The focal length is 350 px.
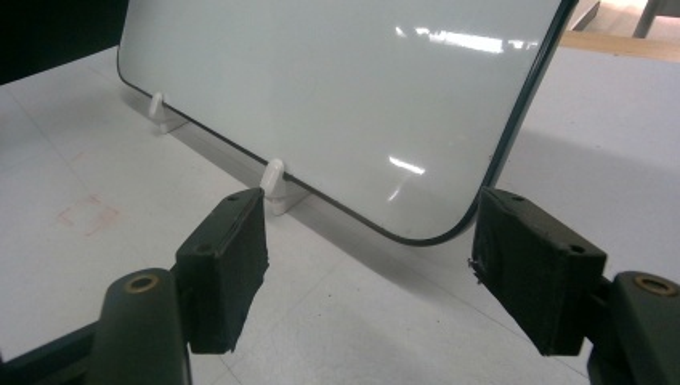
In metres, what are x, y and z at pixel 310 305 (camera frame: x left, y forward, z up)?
(0.014, 0.174, -0.057)

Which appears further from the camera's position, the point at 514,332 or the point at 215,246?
the point at 514,332

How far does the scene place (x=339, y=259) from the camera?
7.58 inches

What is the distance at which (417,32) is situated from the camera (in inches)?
6.30

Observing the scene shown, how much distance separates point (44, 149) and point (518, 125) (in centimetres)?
39.2

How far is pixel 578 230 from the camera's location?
18.7cm

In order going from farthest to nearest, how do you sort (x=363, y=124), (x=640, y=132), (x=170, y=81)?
(x=170, y=81) > (x=640, y=132) > (x=363, y=124)

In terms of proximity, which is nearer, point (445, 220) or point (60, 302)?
point (445, 220)

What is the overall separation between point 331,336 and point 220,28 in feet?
0.731

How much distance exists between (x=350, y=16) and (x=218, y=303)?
0.536 ft

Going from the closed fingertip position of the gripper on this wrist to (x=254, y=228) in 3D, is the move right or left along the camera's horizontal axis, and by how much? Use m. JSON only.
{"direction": "left", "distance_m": 0.031}

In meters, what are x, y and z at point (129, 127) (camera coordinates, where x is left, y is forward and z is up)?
(0.203, 0.335, 0.062)

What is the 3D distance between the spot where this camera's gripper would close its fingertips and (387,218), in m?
0.056

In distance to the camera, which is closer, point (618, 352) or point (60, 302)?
point (618, 352)

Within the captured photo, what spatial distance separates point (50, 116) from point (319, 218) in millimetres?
352

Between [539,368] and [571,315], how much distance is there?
0.091 metres

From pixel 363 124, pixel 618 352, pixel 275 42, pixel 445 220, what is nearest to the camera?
pixel 618 352

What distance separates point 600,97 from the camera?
0.899 feet

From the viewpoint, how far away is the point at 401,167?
0.163m

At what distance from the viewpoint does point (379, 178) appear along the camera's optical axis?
0.170 metres

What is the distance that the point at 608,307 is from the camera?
0.211ft

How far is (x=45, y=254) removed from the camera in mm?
223

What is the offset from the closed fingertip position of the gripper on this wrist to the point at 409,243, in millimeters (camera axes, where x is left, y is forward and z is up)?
(-23, 48, -17)

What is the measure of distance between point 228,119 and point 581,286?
224 millimetres

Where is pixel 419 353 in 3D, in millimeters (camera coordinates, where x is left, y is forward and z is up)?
(-35, 150, -70)

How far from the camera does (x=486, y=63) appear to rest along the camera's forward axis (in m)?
0.142

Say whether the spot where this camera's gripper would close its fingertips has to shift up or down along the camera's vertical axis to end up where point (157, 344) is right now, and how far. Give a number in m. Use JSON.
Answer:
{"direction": "down", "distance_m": 0.016}
